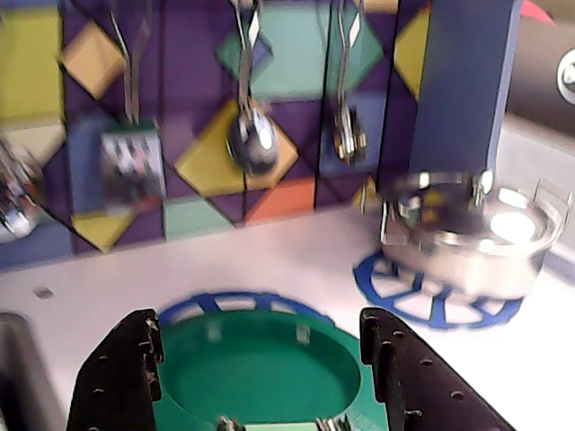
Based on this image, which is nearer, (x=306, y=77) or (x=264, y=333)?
(x=264, y=333)

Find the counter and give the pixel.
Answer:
(296, 255)

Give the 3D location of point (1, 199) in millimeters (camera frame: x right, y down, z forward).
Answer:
(-163, -7, 303)

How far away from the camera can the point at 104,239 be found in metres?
0.366

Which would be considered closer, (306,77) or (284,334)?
(284,334)

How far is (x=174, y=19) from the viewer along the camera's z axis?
13.12 inches

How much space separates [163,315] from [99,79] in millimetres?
137

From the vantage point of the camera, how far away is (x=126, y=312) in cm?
31.7

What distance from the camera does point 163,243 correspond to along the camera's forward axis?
39.2 centimetres

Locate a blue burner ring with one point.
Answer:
(437, 301)

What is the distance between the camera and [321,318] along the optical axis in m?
0.326

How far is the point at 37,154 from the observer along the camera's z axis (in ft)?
1.057

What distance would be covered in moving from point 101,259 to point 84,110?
95 millimetres

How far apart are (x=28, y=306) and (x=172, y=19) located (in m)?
0.180

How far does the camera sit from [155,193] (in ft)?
1.158

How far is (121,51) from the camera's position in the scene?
12.81 inches

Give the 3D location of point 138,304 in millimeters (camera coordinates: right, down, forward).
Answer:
(-94, 51, 324)

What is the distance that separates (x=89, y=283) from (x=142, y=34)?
5.79 inches
